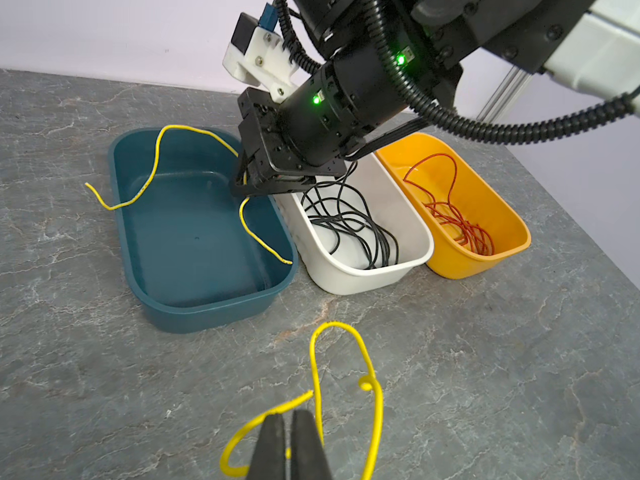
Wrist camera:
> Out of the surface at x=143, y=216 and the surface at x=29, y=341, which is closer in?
Looking at the surface at x=143, y=216 and the surface at x=29, y=341, the camera sits closer to the surface at x=29, y=341.
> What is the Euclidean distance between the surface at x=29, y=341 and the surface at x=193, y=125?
The surface at x=29, y=341 and the surface at x=193, y=125 sit about 368 mm from each other.
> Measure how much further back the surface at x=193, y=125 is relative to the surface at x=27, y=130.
Relative to the surface at x=27, y=130, the surface at x=193, y=125 is further back by 118 mm.
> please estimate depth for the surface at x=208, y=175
The depth of the surface at x=208, y=175 is 464 mm.
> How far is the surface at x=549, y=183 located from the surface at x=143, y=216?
Measured in 3D, the distance from the surface at x=549, y=183 to the surface at x=143, y=216 is 829 mm.
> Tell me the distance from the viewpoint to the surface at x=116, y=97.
In this image, the depth of the surface at x=116, y=97 is roughly 513 mm.
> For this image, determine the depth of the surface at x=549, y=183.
The z-distance from the camera to the surface at x=549, y=183 is 812 mm.
